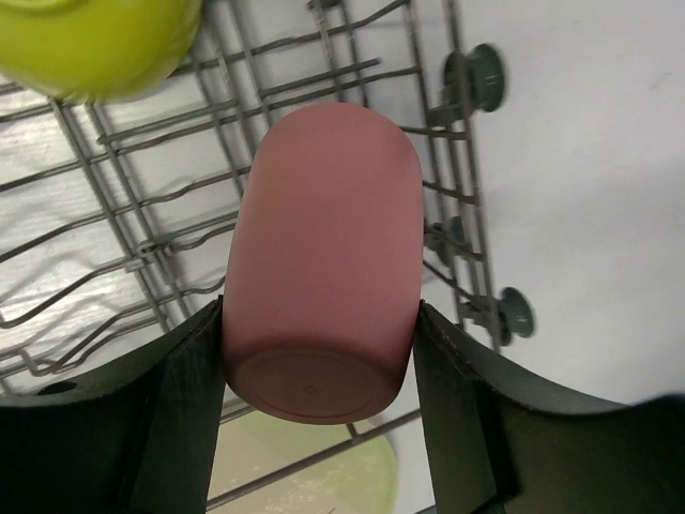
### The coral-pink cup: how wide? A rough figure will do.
~0.06 m

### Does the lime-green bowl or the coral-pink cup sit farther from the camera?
The lime-green bowl

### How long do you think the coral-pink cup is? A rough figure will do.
~0.12 m

